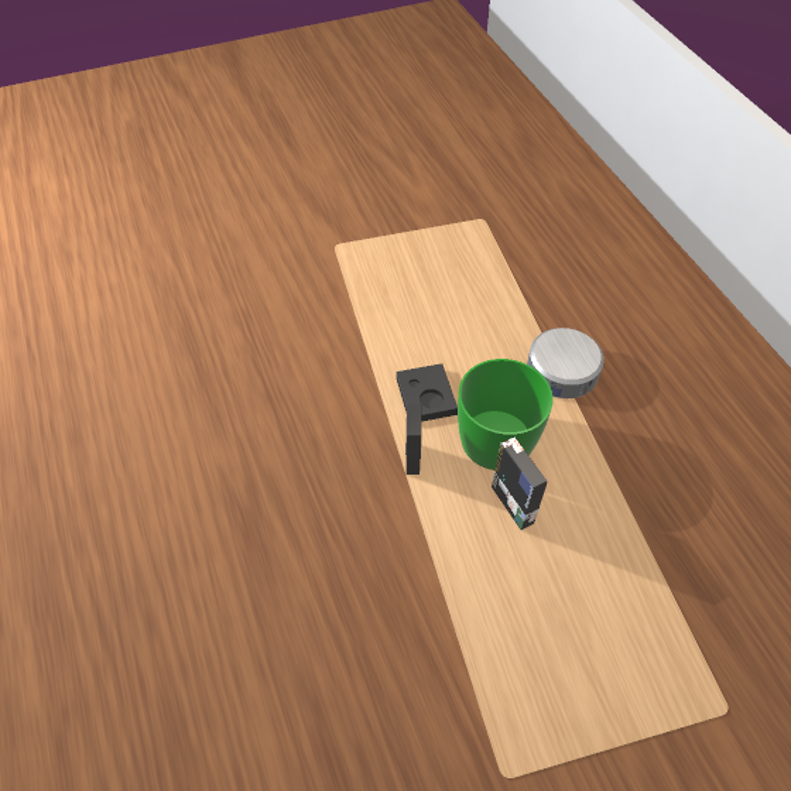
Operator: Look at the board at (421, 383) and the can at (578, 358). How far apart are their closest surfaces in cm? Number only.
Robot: 9.6
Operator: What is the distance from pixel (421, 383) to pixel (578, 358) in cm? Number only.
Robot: 18.3
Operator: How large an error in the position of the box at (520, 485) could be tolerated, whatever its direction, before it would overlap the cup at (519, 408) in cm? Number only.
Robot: 0.5
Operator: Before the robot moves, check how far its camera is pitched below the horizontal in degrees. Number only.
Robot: 53
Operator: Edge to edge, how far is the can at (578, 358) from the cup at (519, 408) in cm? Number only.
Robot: 4.1
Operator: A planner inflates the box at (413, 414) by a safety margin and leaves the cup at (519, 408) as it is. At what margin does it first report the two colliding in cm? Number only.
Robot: 3.9
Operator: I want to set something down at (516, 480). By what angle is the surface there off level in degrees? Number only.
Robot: 90
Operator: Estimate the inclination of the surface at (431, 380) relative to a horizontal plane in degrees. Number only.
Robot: 0
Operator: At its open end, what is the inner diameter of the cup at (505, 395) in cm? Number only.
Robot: 9.2
